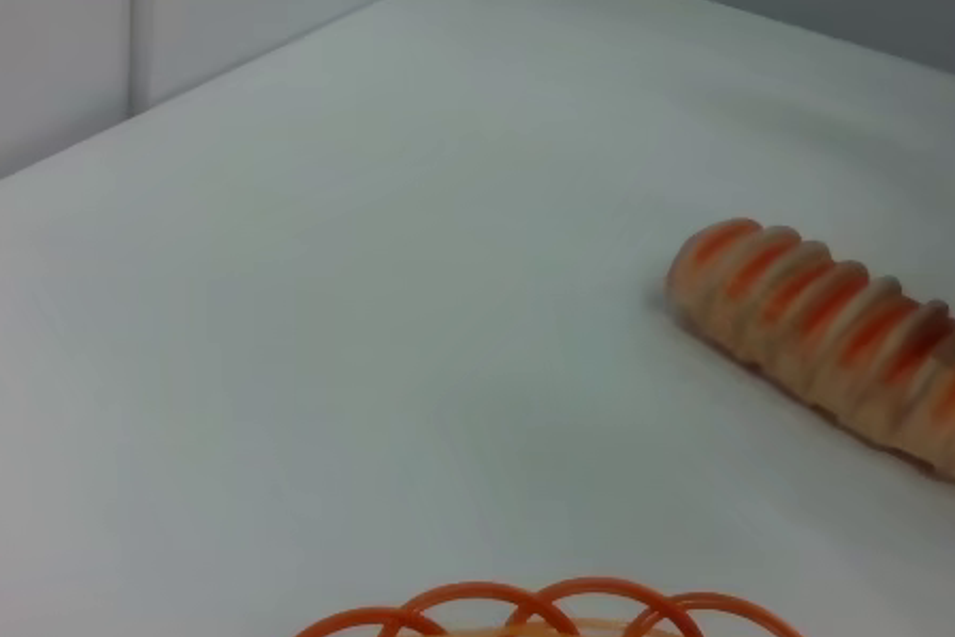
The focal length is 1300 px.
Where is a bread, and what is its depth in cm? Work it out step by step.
Position in the image: (885, 363)
Edges: (829, 414), (899, 287)
Apparent size = √((899 − 829)² + (414 − 287)²) = 145 px
Actual size ≈ 4.9 cm
Distance = focal length × actual size ÷ apparent size = 1300 × 4.9 ÷ 145 = 43.9 cm
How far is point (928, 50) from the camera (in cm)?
79.5
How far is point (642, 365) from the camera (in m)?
0.461
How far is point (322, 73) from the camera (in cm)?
63.1
